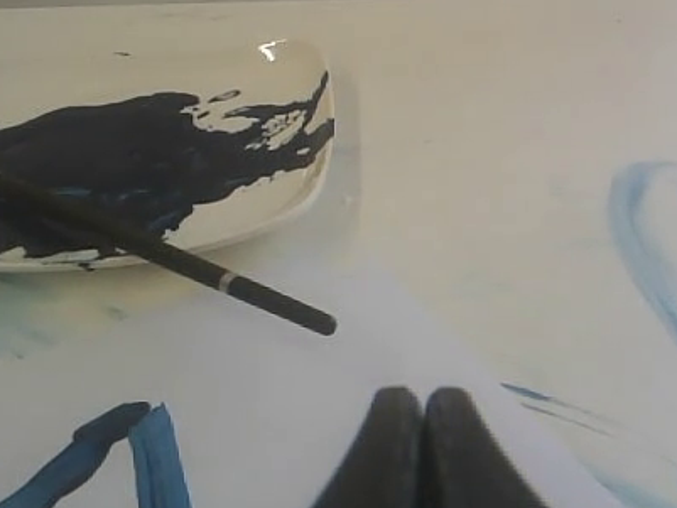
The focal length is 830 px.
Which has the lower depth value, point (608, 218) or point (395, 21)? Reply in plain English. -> Point (608, 218) is nearer the lens.
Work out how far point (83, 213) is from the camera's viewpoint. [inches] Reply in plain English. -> Depth: 17.0 inches.
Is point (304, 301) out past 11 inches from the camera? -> yep
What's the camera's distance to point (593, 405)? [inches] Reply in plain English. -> The depth is 12.4 inches.
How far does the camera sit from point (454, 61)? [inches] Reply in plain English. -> About 22.3 inches from the camera.
